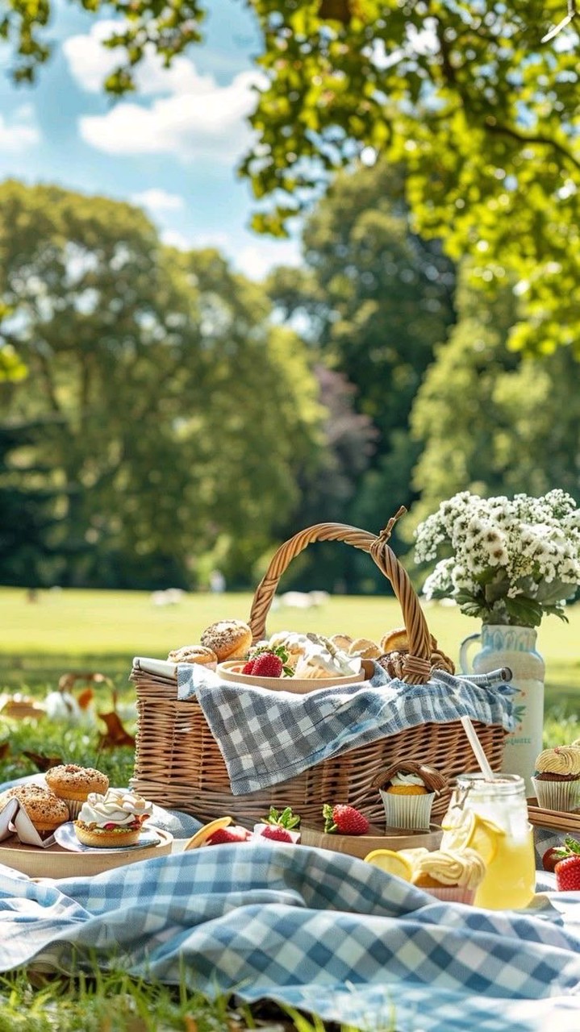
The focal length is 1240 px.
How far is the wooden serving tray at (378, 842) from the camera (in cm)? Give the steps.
Endpoints: (298, 842), (440, 843)
Actual size ≈ 29.0 cm
Size in the image = √((440 - 298)² + (843 - 842)²) = 142 px
Distance from the camera = focal length × actual size / size in the image = 1240 × 29.0 / 142 = 253.2 cm
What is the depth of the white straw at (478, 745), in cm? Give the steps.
Endpoints: (463, 716), (491, 780)
Actual size ≈ 13.4 cm
Size in the image = √((491 - 463)² + (780 - 716)²) = 70 px
Distance from the camera = focal length × actual size / size in the image = 1240 × 13.4 / 70 = 237.4 cm
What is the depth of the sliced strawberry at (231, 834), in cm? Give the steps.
Endpoints: (206, 840), (251, 835)
Actual size ≈ 8.8 cm
Size in the image = √((251 - 206)² + (840 - 835)²) = 45 px
Distance from the camera = focal length × actual size / size in the image = 1240 × 8.8 / 45 = 242.5 cm
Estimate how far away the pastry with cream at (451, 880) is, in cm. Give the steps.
Endpoints: (411, 876), (483, 876)
Actual size ≈ 13.0 cm
Size in the image = 483 - 411 = 72 px
Distance from the camera = focal length × actual size / size in the image = 1240 × 13.0 / 72 = 223.9 cm
